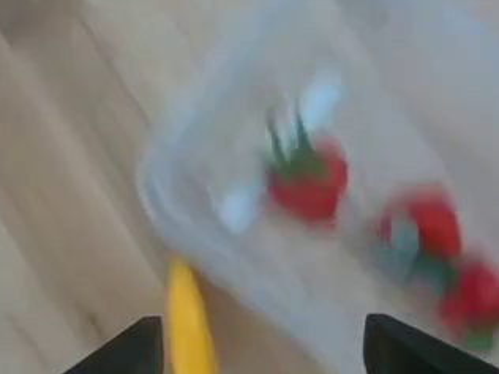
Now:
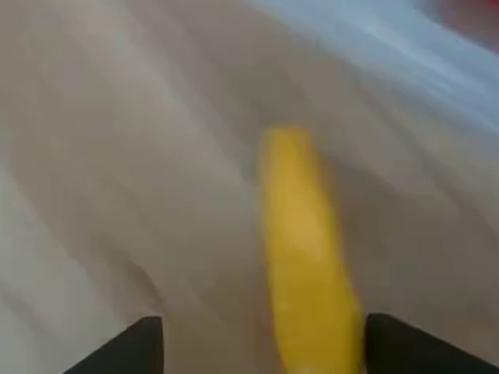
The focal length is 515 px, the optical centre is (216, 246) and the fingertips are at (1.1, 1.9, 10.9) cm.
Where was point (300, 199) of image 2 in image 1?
[188, 300]
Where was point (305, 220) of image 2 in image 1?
[190, 311]
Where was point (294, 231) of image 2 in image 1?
[185, 316]
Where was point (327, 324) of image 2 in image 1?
[199, 359]
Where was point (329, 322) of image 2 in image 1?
[200, 359]
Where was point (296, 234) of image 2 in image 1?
[186, 319]
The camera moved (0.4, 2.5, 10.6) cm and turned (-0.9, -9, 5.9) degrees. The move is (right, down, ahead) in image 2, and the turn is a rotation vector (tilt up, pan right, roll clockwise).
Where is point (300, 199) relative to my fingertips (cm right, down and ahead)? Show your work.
In image 1: (188, 300)
Lens distortion: small
Corrected for the turn = (188, 300) rotated by (0.9, 9, -5.9) degrees = (274, 290)
Disparity in y = 290 − 199 = 91 px
Pixels from centre = 290 − 246 = 44 px
Depth = (focal length × move down − pixels from centre × move ahead) / disparity = (515 × 2.5 − 44 × 10.6) / 91 = (1287.5 − 466.4) / 91 = 821.1 / 91 = 9.0 cm
Right of the camera = (x − centre x) × depth / focal length = (300 − 216) × 9.0 / 515 = 1.5 cm
Down from the camera = (y − centre y) × depth / focal length = (199 − 246) × 9.0 / 515 = -0.8 cm
From the fingertips = (right, down, depth) − fingertips = (1.5, -0.8, 9.0) − (1.1, 1.9, 10.9) = (0.4, -2.7, -1.9) cm
Would the fingertips close on that exact spot? no
